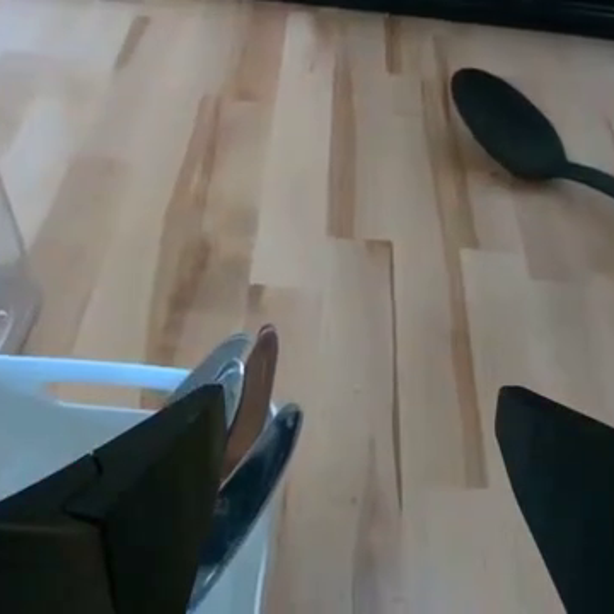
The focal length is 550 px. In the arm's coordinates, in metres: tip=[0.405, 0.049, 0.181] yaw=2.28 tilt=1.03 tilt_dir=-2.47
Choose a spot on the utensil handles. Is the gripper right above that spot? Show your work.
Utensil handles: at (246, 391)
Going straight down, the gripper lands at: (312, 598)
Offset right in the image ≈ -0.029 m
Offset up in the image ≈ 0.050 m
Image right, in the arm's axes = (cos(yaw), sin(yaw)) = (cos(2.28), sin(2.28)) = (-0.651, 0.759)
Image up, in the arm's axes = (-sin(yaw), cos(yaw)) = (-0.759, -0.651)
Move = offset right × image right + offset up × image up = -0.029 × (-0.651, 0.759) + 0.050 × (-0.759, -0.651) = (-0.019, -0.055) m
Target = tip + move = (0.405, 0.049) + (-0.019, -0.055) = (0.386, -0.006) m
Length of the move = √((-0.019)² + (-0.055)²) = 0.058 m
Lined up (within 0.02 m)? 0.058 ≥ 0.02, so no
